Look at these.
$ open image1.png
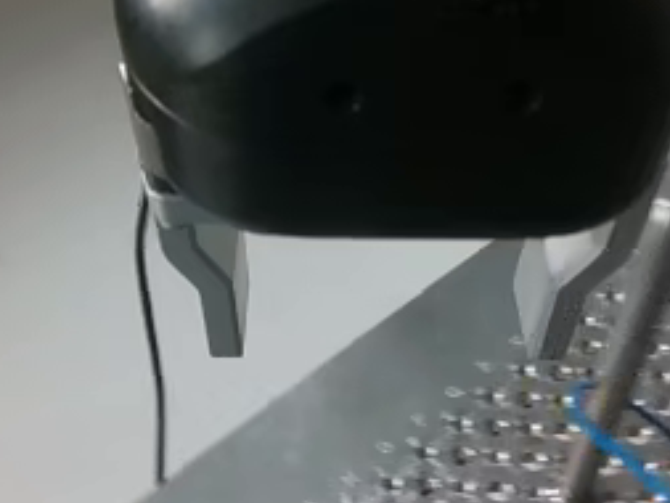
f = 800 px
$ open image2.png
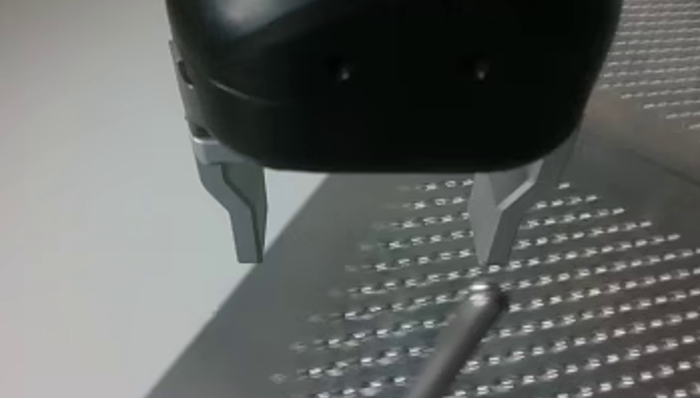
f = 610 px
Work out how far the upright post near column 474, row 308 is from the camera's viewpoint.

Close to 17.0 centimeters.

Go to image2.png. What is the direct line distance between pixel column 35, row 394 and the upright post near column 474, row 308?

Approximately 22.5 centimeters.

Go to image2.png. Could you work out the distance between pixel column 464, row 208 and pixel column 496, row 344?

10.1 centimeters

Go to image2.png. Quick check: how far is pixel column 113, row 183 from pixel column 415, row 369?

Best guess: 21.6 centimeters.

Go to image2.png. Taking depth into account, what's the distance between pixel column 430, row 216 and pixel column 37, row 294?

approx 23.7 centimeters

